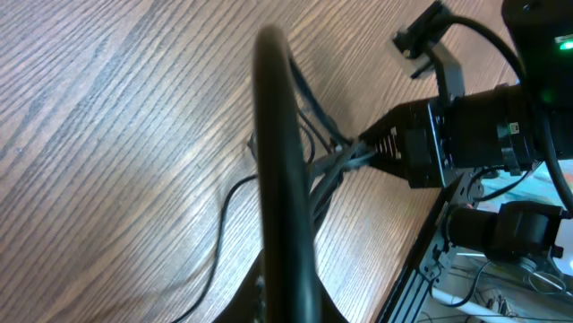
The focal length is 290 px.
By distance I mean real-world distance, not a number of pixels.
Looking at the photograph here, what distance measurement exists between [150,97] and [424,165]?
0.254 m

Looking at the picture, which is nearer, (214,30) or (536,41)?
(536,41)

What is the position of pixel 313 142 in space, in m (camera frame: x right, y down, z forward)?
(0.034, -0.025, 0.374)

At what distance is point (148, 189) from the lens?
0.284m

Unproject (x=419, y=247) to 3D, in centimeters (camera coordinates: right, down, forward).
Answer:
(21.0, 13.5, 46.1)

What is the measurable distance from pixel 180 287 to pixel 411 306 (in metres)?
0.344

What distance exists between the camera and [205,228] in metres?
0.311

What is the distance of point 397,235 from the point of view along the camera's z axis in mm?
452

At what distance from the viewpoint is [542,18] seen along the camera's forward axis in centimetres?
13.9

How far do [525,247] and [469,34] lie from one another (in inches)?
15.60

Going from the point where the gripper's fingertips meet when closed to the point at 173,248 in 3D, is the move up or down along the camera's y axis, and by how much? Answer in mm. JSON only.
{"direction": "down", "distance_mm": 54}

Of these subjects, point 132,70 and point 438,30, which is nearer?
point 438,30

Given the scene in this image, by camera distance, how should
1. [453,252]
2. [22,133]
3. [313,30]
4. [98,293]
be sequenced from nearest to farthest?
[22,133], [98,293], [313,30], [453,252]

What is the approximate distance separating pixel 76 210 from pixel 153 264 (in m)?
0.085

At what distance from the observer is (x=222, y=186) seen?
1.047ft

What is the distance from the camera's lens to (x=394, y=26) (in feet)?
1.453

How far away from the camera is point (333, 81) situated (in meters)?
0.389

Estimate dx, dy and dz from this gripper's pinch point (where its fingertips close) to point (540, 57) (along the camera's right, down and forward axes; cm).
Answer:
(13.5, -8.9, 5.8)

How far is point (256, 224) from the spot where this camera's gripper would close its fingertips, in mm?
249

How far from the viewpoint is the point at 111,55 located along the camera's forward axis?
0.267 metres

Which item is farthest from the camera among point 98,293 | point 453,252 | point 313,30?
point 453,252

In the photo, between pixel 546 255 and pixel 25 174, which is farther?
pixel 546 255

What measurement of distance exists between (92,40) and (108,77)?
0.034m

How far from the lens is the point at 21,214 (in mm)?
238

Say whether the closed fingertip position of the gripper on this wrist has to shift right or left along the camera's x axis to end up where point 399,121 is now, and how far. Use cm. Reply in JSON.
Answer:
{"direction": "right", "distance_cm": 9.1}

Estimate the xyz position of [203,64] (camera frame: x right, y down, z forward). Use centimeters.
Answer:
(-8.9, -10.4, 30.8)

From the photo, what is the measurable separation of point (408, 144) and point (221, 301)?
255 millimetres
